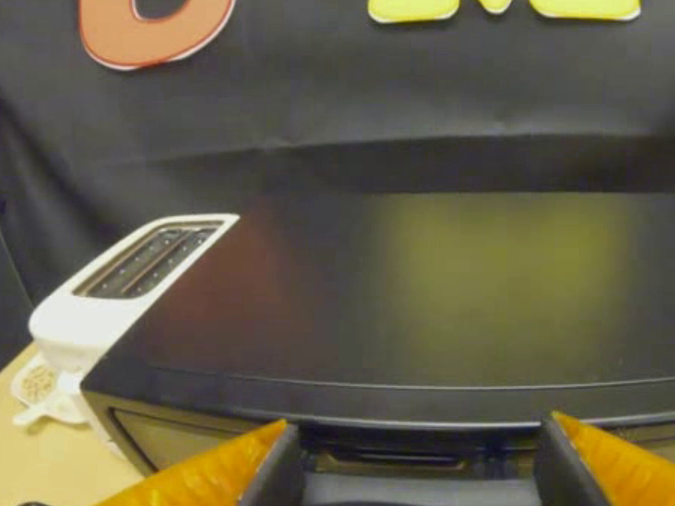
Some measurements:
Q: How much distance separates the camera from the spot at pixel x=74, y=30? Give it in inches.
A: 26.0 inches
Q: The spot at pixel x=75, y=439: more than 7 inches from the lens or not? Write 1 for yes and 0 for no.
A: 1
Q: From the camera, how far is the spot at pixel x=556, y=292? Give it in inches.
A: 8.4 inches
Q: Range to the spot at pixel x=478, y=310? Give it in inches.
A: 8.2 inches
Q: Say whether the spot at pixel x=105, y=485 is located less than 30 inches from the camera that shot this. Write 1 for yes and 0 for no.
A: 1
